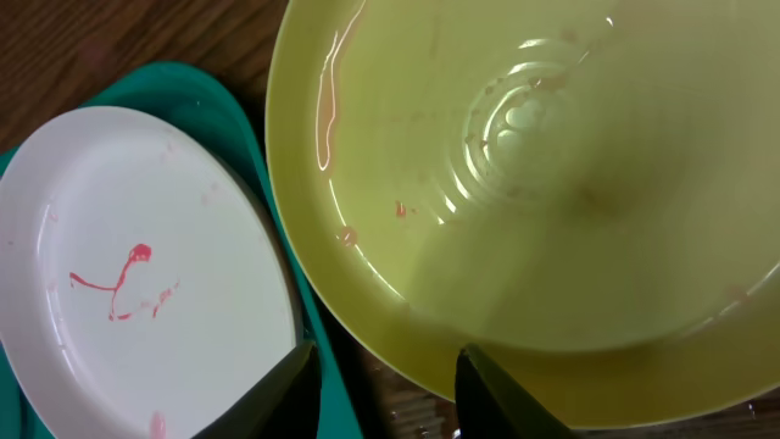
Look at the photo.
Query: What's the forward offset of the yellow-green plate @ (550, 183) from the fingertips along the tool axis (millimetres)?
Result: Approx. 55 millimetres.
Query: pointing at the yellow-green plate @ (550, 183): required horizontal and vertical move
In millimetres, please.
Result: The move is 55 millimetres to the right and 26 millimetres up.
